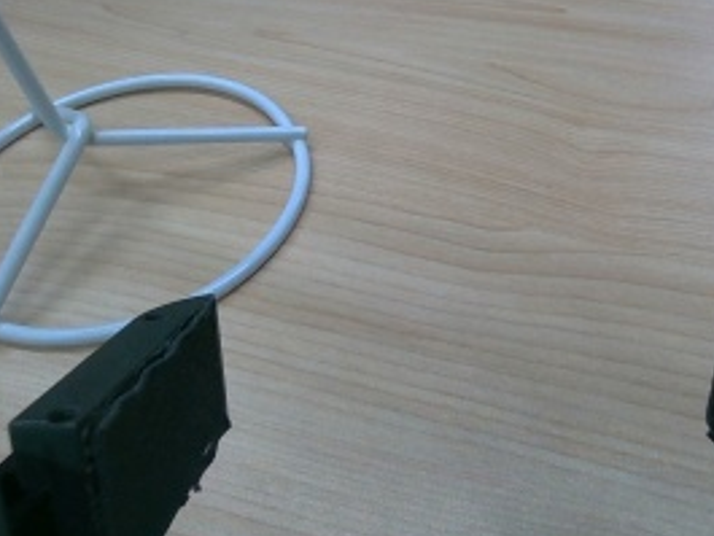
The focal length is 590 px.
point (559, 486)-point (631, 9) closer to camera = point (559, 486)
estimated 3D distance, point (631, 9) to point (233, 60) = 0.19 meters
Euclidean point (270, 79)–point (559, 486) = 0.21 meters
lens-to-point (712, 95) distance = 0.23 meters
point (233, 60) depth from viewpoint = 0.28 meters
